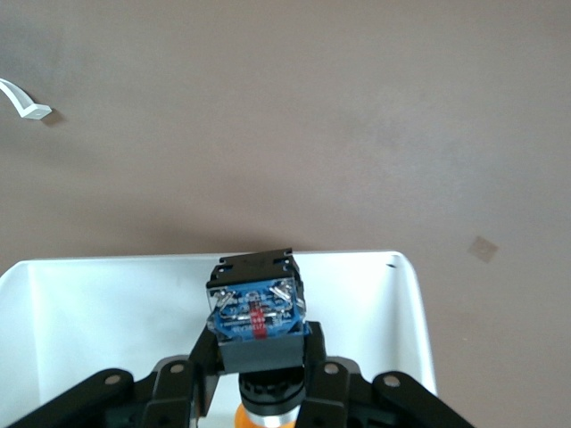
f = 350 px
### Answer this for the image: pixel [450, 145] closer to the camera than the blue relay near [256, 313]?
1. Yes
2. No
2

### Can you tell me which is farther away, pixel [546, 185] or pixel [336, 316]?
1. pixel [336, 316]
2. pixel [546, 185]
2

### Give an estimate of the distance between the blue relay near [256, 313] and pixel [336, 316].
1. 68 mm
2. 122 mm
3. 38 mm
2

